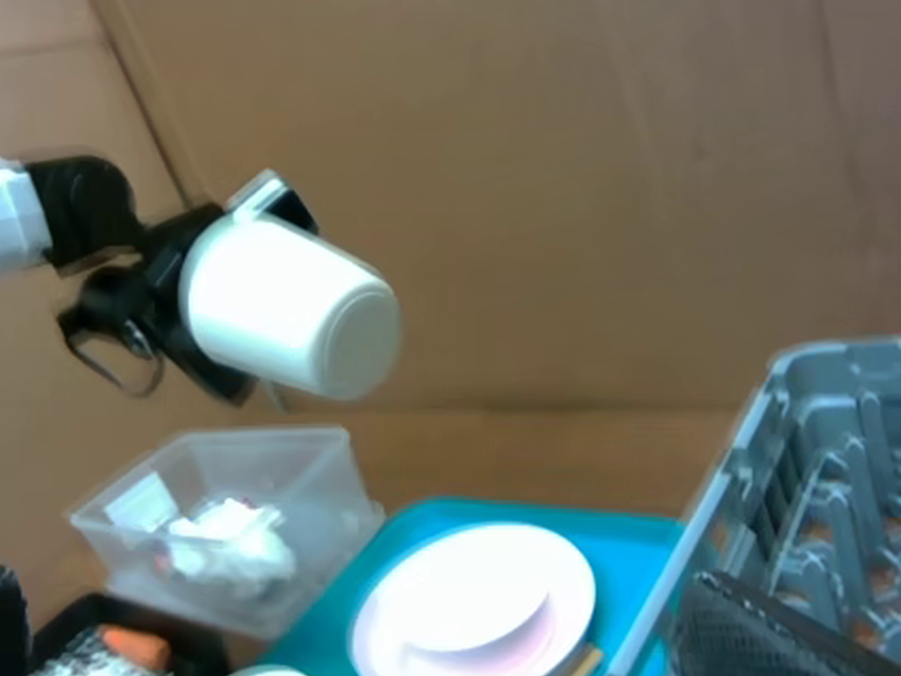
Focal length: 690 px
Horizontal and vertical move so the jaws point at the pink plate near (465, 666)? Approximately 7 centimetres to the right and 31 centimetres down.
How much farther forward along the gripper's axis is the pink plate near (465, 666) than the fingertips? Approx. 26 centimetres.
